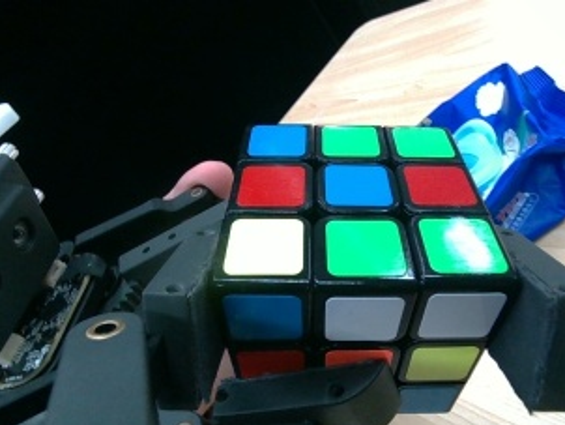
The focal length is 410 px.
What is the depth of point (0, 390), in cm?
10.6
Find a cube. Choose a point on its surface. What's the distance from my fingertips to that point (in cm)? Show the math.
Where the fingertips would meet: pixel (349, 248), depth ≈ 11.2 cm
Cube: pixel (362, 184), depth ≈ 8.3 cm
Ahead = object depth - fingertip depth = 8.3 - 11.2 = -2.9 cm
Right of the fingertips ≈ 0.0 cm
Down from the fingertips ≈ -1.5 cm
Straight-line distance = √(ahead² + right² + down²) = √((-2.9)² + 0.0² + (-1.5)²) = 3.3 cm
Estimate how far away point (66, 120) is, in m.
0.863
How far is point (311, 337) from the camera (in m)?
0.074
